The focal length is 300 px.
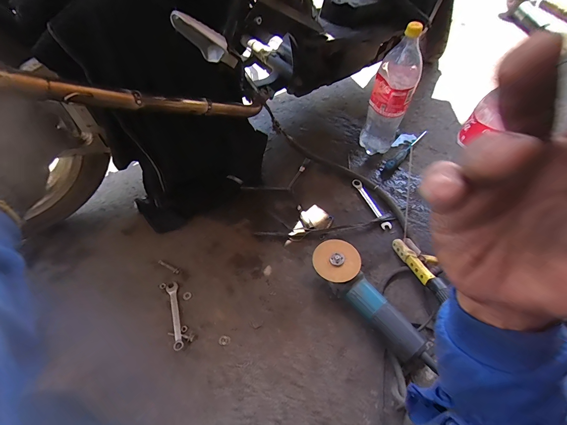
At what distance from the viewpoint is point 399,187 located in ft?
2.712

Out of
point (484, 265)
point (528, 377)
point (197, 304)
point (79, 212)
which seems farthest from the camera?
point (79, 212)

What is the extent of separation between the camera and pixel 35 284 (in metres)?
0.663

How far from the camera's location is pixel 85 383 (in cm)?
54.7

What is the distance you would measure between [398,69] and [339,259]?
0.471m

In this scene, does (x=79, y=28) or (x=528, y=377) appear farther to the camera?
(x=79, y=28)

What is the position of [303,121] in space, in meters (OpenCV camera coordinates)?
(0.062, -0.292, 0.969)

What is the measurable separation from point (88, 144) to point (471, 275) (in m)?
0.613

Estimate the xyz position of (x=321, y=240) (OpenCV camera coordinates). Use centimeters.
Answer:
(9.1, 6.8, 72.7)

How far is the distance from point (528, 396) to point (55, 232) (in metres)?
0.917

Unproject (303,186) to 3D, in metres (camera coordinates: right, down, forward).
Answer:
(0.054, -0.069, 0.811)

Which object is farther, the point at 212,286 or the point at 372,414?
the point at 212,286

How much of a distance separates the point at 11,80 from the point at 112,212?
1.558 ft

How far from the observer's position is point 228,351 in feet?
1.945

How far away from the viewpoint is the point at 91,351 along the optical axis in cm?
58.0

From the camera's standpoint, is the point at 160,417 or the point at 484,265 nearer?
the point at 484,265

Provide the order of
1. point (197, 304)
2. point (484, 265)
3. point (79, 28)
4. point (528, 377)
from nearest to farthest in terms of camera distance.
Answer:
point (484, 265), point (528, 377), point (79, 28), point (197, 304)

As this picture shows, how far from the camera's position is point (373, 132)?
33.14 inches

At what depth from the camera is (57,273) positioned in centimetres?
68.0

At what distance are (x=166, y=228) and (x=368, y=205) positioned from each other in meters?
0.505

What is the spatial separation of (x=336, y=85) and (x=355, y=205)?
483 millimetres

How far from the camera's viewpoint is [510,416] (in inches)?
8.32

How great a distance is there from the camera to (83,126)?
20.92 inches
